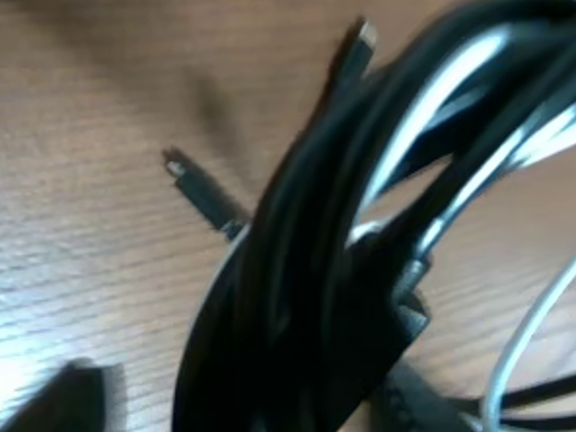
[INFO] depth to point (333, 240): 9 cm
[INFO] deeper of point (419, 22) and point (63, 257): Point (419, 22)
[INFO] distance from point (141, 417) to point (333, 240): 15 cm
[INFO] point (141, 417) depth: 21 cm
